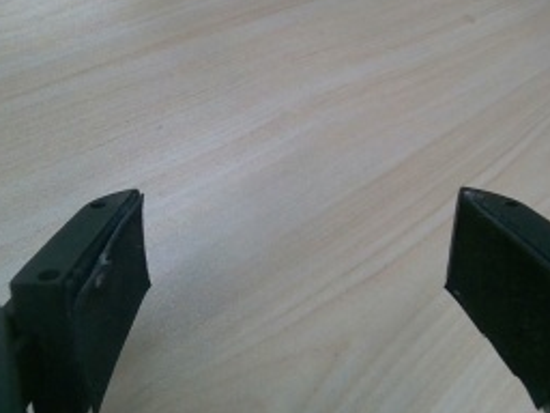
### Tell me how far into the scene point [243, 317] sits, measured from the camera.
14.2 centimeters.

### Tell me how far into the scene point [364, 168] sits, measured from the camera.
17.9 centimeters.

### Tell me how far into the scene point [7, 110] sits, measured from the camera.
14.1 centimeters.

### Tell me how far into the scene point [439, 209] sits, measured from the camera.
18.3 centimeters.

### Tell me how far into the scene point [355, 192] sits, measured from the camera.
17.4 centimeters.

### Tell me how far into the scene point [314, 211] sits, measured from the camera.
16.5 centimeters.

